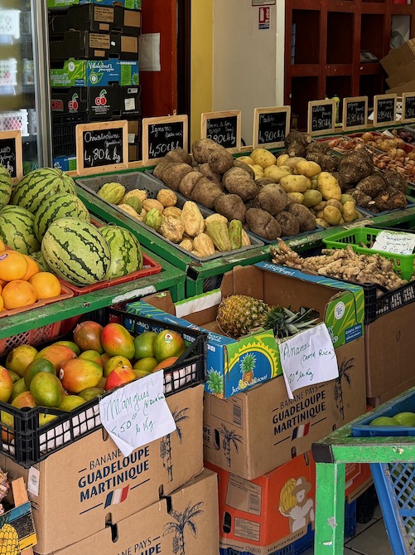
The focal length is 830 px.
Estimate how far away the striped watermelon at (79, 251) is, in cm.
280.5
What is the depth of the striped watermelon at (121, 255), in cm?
298.8
